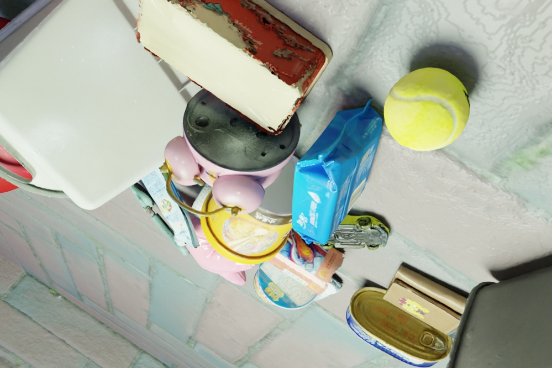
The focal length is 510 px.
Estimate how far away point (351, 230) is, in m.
0.617
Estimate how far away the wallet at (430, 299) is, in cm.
66.7
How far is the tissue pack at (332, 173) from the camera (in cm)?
51.1
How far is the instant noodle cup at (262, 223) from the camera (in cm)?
61.6
